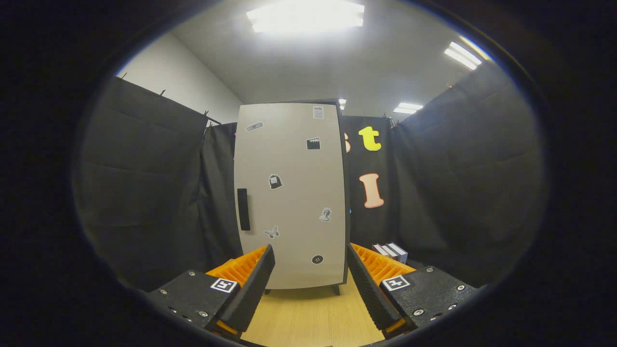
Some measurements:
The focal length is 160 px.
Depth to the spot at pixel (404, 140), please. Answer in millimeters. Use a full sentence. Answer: The range from the camera to the spot at pixel (404, 140) is 1173mm.
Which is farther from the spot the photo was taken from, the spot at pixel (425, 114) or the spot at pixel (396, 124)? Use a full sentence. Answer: Of the spot at pixel (425, 114) and the spot at pixel (396, 124), the camera is farther from the spot at pixel (396, 124).
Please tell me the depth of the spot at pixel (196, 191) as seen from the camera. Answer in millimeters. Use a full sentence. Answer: The camera is separated from the spot at pixel (196, 191) by 966mm.
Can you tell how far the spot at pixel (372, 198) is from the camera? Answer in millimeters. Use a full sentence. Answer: The image puts the spot at pixel (372, 198) at a depth of 1210mm.
